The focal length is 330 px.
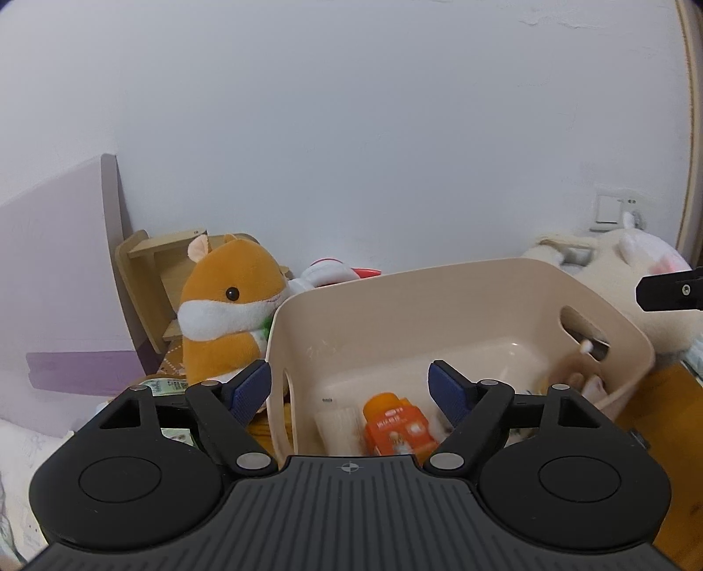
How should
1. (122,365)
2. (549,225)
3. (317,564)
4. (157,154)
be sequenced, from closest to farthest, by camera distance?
(317,564) → (157,154) → (122,365) → (549,225)

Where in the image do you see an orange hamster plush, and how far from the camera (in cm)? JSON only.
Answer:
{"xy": [228, 302], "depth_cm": 25.5}

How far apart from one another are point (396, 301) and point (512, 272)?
13.6 cm

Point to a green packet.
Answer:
(169, 389)

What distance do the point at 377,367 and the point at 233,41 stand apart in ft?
1.485

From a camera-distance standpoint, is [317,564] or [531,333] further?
[531,333]

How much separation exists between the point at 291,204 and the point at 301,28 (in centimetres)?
24.8

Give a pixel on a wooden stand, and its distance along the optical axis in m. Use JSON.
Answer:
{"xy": [150, 281], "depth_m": 0.414}

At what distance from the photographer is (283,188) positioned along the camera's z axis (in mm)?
426

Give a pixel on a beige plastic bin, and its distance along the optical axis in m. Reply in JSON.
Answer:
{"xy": [462, 302], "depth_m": 0.339}

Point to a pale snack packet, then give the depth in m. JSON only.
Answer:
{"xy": [341, 428], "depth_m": 0.271}

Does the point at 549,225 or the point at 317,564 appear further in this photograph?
the point at 549,225

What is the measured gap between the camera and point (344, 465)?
0.060 meters

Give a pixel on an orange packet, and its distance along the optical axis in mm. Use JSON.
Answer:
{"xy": [396, 423], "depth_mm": 252}

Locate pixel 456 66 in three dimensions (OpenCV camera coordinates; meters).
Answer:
(0.144, -0.303, 0.357)

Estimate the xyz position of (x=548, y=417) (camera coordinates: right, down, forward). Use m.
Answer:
(0.053, 0.035, 0.072)

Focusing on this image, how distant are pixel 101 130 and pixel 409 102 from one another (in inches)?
18.04

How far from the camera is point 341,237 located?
0.466m

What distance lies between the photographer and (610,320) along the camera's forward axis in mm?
231

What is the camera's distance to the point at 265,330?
271 millimetres

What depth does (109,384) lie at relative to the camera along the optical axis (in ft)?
1.401

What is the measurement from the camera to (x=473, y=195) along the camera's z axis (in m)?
0.448

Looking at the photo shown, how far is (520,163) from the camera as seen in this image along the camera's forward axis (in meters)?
0.427
